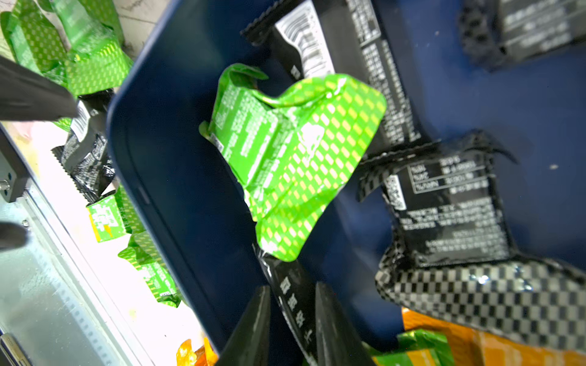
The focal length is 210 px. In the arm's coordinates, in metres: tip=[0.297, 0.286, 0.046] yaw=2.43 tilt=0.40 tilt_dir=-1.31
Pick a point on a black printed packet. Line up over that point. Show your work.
Black printed packet: at (298, 314)
Where the gripper would land: (291, 296)
Error right in the picture ≈ 0.005 m
Error up in the picture ≈ -0.004 m
Picture right, in the arm's axes = (cos(yaw), sin(yaw)) = (cos(2.43), sin(2.43)) = (-0.757, 0.653)
Picture up, in the arm's axes = (-sin(yaw), cos(yaw)) = (-0.653, -0.757)
Move = error right × picture right + error up × picture up = 0.005 × (-0.757, 0.653) + (-0.004) × (-0.653, -0.757) = (-0.001, 0.006) m
New position = tip + move = (0.297, 0.286) + (-0.001, 0.006) = (0.296, 0.292) m
Length of the move = √((-0.001)² + 0.006²) = 0.006 m
Lined up before moving (within 0.02 m)? 0.006 < 0.02, so yes
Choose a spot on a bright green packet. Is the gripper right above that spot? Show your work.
Bright green packet: at (294, 158)
Where the gripper would land: (291, 296)
Error right in the picture ≈ 0.002 m
Error up in the picture ≈ 0.061 m
Picture right, in the arm's axes = (cos(yaw), sin(yaw)) = (cos(2.43), sin(2.43)) = (-0.757, 0.653)
Picture up, in the arm's axes = (-sin(yaw), cos(yaw)) = (-0.653, -0.757)
Move = error right × picture right + error up × picture up = 0.002 × (-0.757, 0.653) + 0.061 × (-0.653, -0.757) = (-0.041, -0.045) m
New position = tip + move = (0.297, 0.286) + (-0.041, -0.045) = (0.256, 0.241) m
Length of the move = √((-0.041)² + (-0.045)²) = 0.061 m
Lined up (within 0.02 m)? 0.061 ≥ 0.02, so no
